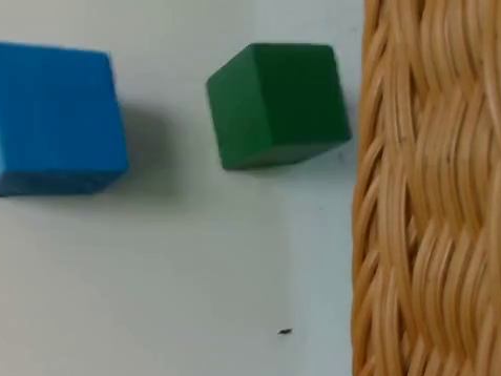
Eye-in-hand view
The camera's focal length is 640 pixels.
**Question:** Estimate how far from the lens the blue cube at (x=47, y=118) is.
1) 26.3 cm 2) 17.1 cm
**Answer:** 1)

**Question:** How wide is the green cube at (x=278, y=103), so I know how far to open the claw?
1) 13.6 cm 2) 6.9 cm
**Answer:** 2)

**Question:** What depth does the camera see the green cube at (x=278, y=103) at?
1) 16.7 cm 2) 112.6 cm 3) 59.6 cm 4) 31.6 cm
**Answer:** 4)

